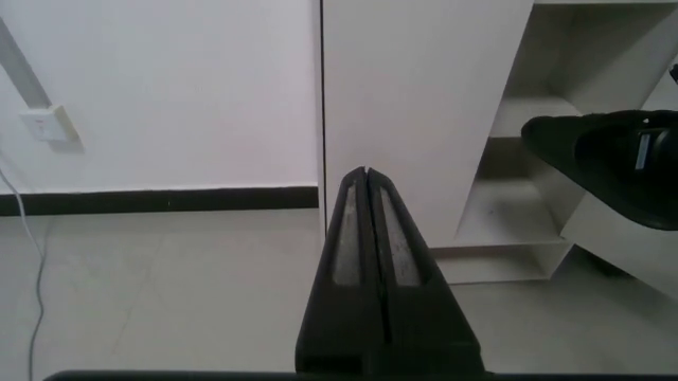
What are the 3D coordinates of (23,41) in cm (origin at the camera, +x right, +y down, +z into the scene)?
(-54.7, -27.2, 59.5)

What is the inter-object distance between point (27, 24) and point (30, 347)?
0.572 meters

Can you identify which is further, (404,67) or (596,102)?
(596,102)

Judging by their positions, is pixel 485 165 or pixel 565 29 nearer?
pixel 565 29

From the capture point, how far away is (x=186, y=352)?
0.619 m

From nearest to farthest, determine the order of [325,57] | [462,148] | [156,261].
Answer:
1. [325,57]
2. [462,148]
3. [156,261]

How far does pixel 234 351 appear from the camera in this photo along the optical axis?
62.2 centimetres

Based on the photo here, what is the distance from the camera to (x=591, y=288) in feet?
2.438

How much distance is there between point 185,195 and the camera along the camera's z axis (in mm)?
794

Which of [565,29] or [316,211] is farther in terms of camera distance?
[316,211]

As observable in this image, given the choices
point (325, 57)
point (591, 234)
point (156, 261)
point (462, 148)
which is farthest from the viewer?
point (156, 261)

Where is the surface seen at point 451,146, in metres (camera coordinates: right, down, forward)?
(0.163, -0.072, 0.489)

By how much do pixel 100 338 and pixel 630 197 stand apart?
0.826 meters

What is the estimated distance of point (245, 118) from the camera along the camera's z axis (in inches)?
27.68

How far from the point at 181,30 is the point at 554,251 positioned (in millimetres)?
847

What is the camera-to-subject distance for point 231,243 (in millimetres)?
771

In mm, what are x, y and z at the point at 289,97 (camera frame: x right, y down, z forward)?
(-94, -196, 681)

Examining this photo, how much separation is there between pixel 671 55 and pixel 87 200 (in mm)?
1086

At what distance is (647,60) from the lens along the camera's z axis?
47.6 centimetres

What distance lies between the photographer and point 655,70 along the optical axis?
465 mm

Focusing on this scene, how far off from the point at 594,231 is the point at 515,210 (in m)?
0.141

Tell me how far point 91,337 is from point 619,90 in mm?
997

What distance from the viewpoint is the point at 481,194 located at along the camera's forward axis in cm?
73.0
